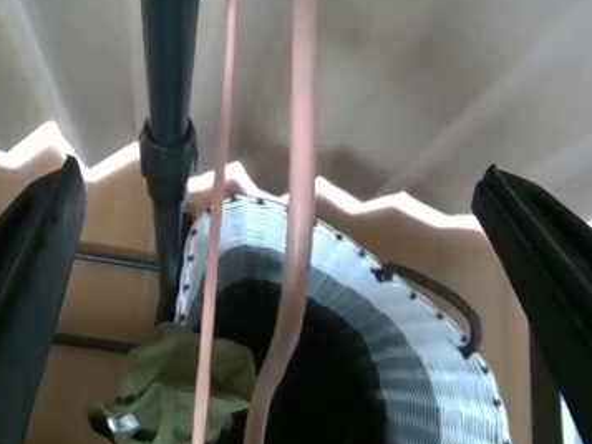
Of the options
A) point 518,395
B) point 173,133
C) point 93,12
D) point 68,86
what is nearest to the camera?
point 173,133

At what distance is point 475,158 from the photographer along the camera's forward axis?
97.1cm

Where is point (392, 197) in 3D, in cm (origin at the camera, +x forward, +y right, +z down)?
(114.2, 19.6, -4.9)

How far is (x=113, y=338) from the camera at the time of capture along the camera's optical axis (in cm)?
93.4

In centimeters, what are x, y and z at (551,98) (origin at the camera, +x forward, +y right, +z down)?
(78.8, 35.6, -17.4)

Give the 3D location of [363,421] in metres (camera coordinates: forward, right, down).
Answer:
(0.923, 0.112, 0.333)

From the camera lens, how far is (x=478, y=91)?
2.556ft

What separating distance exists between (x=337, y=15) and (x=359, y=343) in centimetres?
53.2

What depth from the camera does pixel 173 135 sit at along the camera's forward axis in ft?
0.830

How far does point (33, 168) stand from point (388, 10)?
716 millimetres

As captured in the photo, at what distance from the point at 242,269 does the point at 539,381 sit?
2.231ft

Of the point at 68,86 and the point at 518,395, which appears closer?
the point at 68,86

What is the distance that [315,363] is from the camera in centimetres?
94.4

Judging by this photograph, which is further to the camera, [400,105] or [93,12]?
[400,105]

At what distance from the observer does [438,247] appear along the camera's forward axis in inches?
45.35

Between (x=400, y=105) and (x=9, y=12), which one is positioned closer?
(x=9, y=12)

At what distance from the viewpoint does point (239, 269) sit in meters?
0.829

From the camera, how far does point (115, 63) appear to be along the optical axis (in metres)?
0.677

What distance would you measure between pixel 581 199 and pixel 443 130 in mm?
375

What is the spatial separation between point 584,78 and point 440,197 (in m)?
0.433

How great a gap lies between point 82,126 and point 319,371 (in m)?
0.580

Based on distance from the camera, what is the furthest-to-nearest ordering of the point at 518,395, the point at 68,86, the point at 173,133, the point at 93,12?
the point at 518,395, the point at 68,86, the point at 93,12, the point at 173,133

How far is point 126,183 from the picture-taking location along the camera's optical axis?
994mm
